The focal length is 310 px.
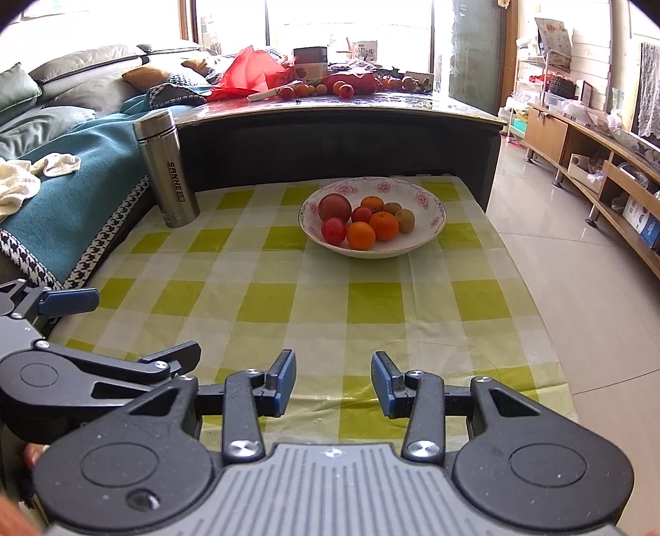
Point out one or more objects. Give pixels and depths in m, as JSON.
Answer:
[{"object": "green-checked tablecloth", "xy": [314, 297], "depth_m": 0.322}]

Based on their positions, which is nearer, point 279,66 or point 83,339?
point 83,339

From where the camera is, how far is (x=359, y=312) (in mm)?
303

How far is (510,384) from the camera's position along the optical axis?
220 mm

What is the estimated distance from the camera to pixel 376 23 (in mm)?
1945

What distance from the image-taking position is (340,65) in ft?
2.222

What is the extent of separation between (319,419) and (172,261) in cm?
30.0

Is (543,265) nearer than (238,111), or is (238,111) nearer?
(238,111)

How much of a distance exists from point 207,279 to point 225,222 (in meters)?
0.129

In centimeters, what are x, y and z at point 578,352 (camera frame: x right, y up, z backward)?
(62.0, -16.5, -57.5)

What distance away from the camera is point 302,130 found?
1.474ft

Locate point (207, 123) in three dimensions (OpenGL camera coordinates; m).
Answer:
(-0.208, 0.272, -0.431)

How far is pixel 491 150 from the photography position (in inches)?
17.77

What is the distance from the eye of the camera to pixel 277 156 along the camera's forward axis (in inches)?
19.07

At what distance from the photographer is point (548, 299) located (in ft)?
2.312

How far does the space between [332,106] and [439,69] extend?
263.6 cm

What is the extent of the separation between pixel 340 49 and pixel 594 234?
1.678m

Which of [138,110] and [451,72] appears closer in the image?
[138,110]
